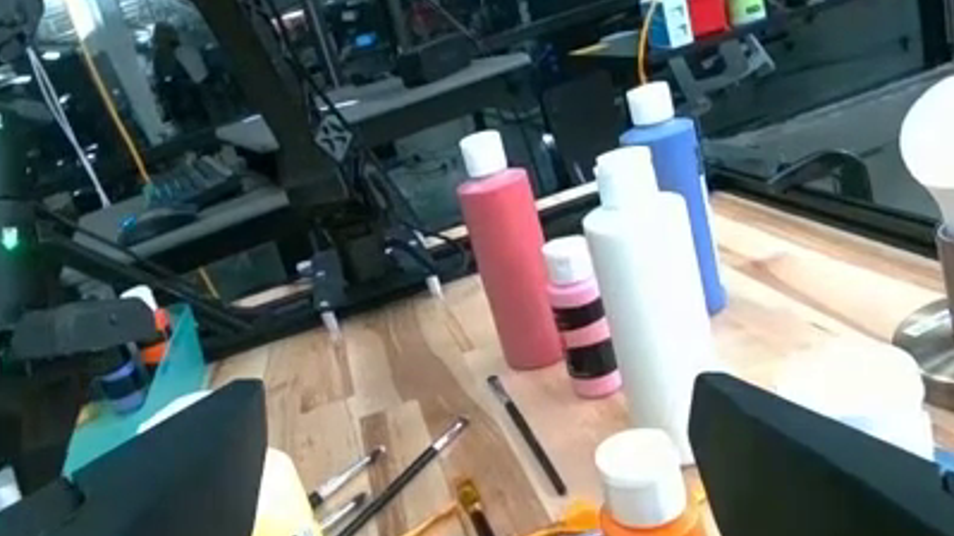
Query: If the orange-and-black striped bottle at x=651, y=513 is towed to the left on screen, is it being pulled toward the pink bottle at x=496, y=202?
Result: yes
Query: To push the orange-and-black striped bottle at x=651, y=513 closer to the pink bottle at x=496, y=202, which way in the camera image should the gripper shove it, right or left?
Result: left
Query: If this were one lens of a stereo pair, which would show the smaller disparity between left and right images: the orange-and-black striped bottle at x=651, y=513 or the pink bottle at x=496, y=202?
Result: the pink bottle
Query: Taking image rows numbered from the bottom, is the row of the pink bottle at x=496, y=202 minus the row of the orange-and-black striped bottle at x=651, y=513 negative or positive?
Result: positive
Query: Would it be incorrect to say the orange-and-black striped bottle at x=651, y=513 sits farther from the lens than the pink bottle at x=496, y=202?
Result: yes
